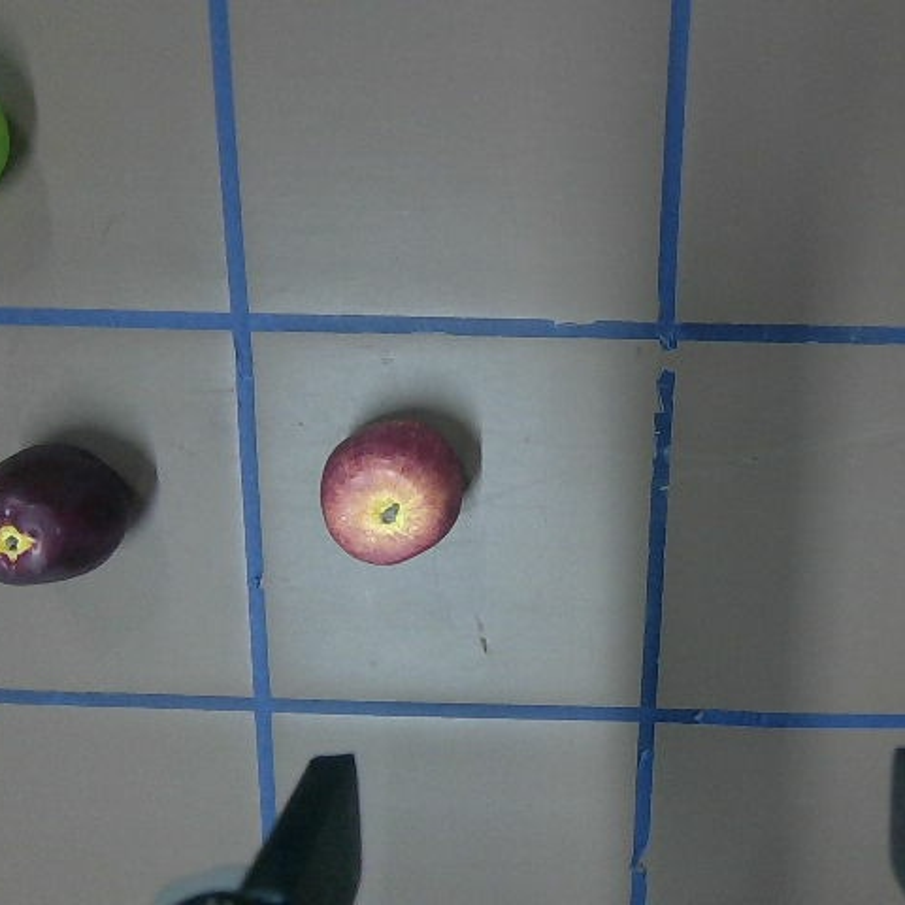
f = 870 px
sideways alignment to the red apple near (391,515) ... left 98 millimetres
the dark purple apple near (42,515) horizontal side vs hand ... left
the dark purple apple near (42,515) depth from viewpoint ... 442 millimetres
